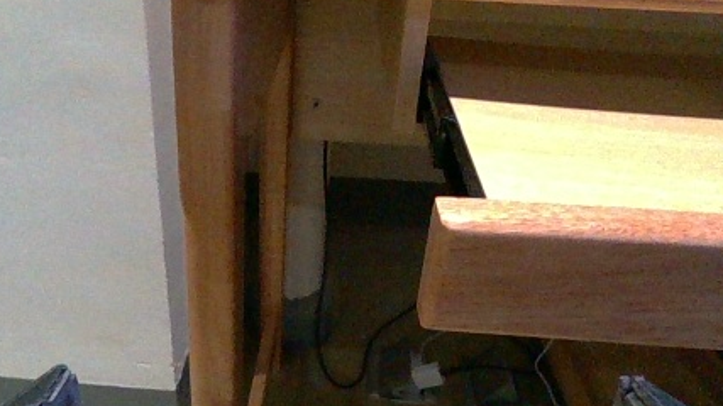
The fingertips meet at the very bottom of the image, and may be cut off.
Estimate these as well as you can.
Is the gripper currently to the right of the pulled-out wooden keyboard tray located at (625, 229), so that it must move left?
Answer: No.
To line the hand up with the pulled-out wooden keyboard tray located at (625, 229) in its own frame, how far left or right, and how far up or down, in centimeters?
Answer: right by 10.5; down by 3.5
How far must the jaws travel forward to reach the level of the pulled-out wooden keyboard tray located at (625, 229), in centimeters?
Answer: 12.1
